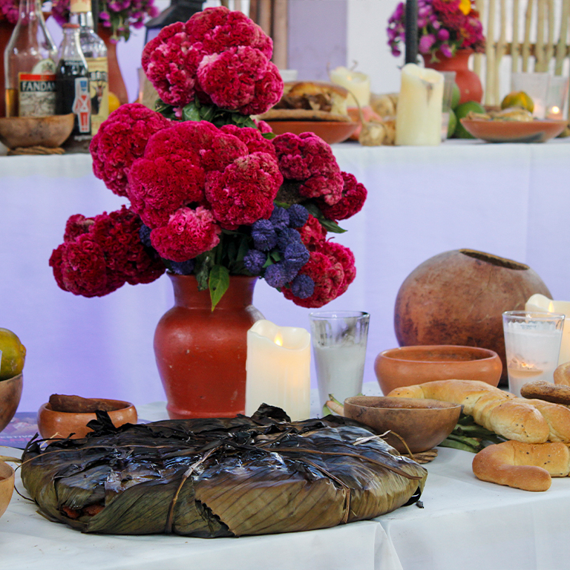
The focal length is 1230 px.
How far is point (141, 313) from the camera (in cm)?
245.7
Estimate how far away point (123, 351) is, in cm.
246.0
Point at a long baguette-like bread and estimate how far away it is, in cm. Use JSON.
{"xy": [502, 410], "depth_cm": 152.3}
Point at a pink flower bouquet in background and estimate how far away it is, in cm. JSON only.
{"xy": [211, 179], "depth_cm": 157.8}
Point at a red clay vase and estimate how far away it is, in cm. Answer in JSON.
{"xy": [205, 348], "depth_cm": 167.9}
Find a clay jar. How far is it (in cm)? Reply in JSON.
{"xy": [464, 299], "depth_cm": 191.2}
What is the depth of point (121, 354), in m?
2.460
